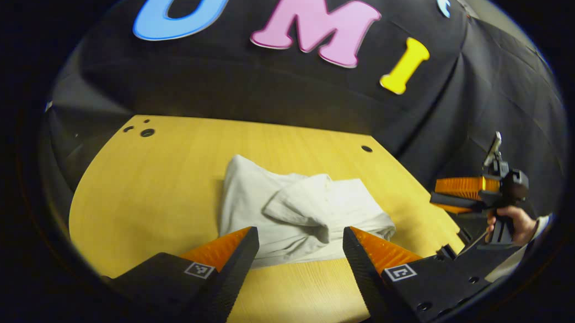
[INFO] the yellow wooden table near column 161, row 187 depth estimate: 32.3 cm.
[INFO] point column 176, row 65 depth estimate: 38.3 cm.
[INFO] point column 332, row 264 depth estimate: 27.2 cm.
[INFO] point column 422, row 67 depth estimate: 46.3 cm.
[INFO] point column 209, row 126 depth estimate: 60.0 cm.
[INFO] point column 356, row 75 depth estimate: 51.1 cm.
